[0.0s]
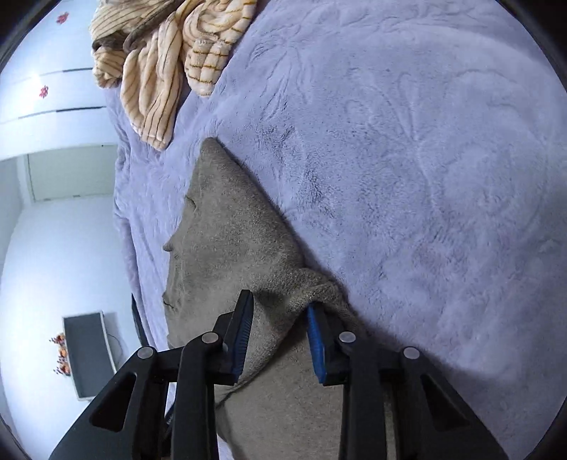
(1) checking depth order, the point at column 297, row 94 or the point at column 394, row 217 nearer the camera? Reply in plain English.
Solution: The point at column 394, row 217, by the look of it.
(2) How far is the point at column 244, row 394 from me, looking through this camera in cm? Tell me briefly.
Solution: 16.6 centimetres from the camera.
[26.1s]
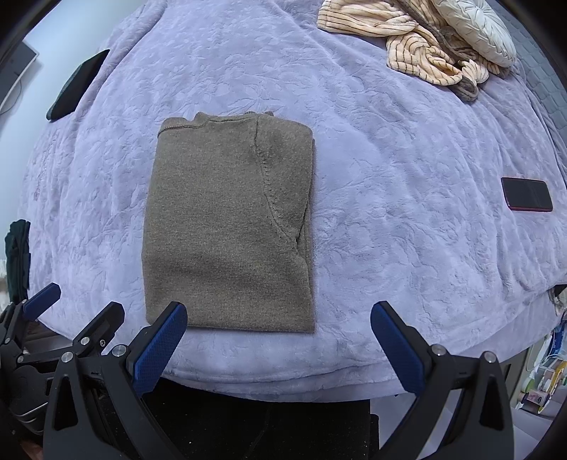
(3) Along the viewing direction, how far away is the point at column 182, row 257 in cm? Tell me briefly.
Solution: Somewhere near 21.9 centimetres.
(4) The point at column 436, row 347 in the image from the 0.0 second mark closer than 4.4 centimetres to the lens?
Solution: no
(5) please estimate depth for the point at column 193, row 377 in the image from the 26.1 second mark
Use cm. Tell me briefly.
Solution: About 23.9 centimetres.
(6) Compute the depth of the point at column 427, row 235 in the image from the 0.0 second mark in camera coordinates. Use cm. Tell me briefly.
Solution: Looks like 6.8 centimetres.
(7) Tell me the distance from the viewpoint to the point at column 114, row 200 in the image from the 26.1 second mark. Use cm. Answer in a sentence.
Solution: It's about 29.3 centimetres away.
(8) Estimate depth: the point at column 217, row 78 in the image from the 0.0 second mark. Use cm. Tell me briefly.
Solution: 17.4 centimetres from the camera.
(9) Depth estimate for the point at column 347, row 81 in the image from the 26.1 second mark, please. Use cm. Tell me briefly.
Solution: 30.2 centimetres, roughly.
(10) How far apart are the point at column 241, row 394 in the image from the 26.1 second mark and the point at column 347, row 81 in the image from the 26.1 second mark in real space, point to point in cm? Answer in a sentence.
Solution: I'd say 54.3 centimetres.
